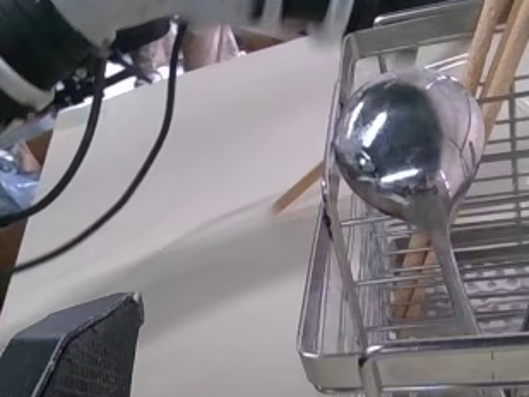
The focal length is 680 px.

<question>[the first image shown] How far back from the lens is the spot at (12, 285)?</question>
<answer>46.8 centimetres.</answer>
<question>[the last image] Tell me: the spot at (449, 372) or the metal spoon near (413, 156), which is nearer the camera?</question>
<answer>The spot at (449, 372).</answer>
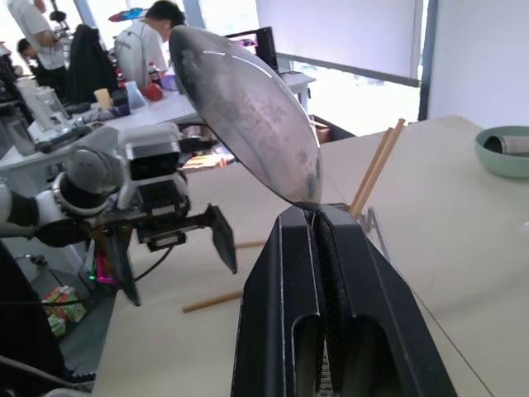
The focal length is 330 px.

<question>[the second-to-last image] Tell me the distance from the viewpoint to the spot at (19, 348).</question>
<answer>7.2 centimetres.</answer>
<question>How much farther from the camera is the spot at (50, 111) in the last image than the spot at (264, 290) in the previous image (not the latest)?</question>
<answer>92.9 centimetres.</answer>
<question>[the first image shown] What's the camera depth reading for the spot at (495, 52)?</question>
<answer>26.9 centimetres.</answer>
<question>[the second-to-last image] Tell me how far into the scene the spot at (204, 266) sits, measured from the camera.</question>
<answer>42.7 centimetres.</answer>
